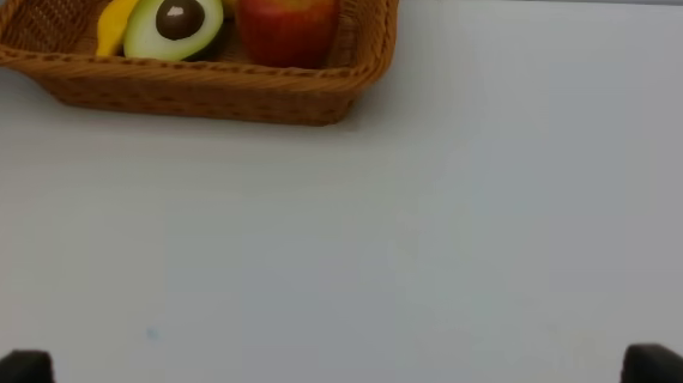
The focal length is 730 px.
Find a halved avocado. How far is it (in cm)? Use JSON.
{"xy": [176, 22], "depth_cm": 57.0}
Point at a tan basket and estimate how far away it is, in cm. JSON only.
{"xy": [40, 35], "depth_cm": 59.1}
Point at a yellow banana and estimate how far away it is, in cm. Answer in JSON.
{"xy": [112, 23], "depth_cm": 60.4}
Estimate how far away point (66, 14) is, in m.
0.632
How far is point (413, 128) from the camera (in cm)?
57.6
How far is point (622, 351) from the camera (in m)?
0.446
